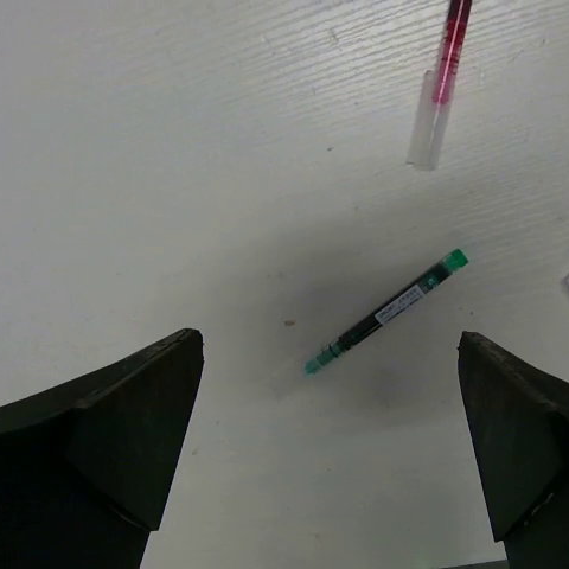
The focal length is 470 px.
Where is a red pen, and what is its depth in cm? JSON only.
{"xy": [439, 82], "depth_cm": 22.0}
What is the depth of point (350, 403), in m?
0.288
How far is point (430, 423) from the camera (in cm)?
28.7
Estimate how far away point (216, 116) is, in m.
0.238
